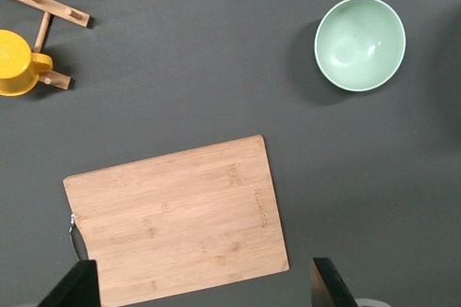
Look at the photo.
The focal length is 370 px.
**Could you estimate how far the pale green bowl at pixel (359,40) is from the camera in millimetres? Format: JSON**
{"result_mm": 569}

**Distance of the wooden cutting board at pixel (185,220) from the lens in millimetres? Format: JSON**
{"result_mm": 606}

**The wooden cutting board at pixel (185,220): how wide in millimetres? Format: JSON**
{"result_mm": 326}

